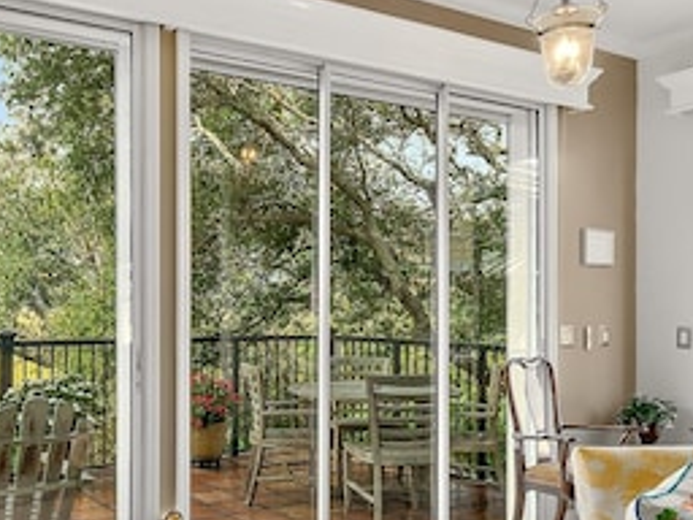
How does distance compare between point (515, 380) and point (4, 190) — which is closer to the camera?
point (4, 190)

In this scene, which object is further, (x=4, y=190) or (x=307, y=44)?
(x=307, y=44)

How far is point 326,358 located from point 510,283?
53.9 inches

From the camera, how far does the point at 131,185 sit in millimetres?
2988

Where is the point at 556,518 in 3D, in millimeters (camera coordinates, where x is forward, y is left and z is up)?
(4339, -1096, -1413)

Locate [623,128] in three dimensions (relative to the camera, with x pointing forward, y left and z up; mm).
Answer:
(4973, -1587, 759)

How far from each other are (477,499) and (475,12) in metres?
2.57

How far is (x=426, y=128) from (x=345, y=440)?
5.36 feet

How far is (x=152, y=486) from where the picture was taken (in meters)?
2.94

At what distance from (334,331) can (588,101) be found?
214cm

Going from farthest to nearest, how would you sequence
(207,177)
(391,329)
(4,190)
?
(391,329)
(207,177)
(4,190)

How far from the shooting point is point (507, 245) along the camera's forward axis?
176 inches

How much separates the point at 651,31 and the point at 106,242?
11.3ft

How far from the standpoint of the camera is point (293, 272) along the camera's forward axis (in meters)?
3.54

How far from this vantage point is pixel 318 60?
3.61 meters

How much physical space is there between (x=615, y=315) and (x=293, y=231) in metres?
2.27

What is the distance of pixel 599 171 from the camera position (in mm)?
4815

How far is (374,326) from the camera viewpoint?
3824 mm

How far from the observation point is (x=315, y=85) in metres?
3.65

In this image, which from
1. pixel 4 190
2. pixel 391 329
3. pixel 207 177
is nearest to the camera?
pixel 4 190

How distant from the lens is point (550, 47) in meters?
2.91

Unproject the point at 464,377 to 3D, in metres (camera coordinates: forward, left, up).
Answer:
(4.18, -0.58, -0.63)

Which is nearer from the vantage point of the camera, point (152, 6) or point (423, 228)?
point (152, 6)
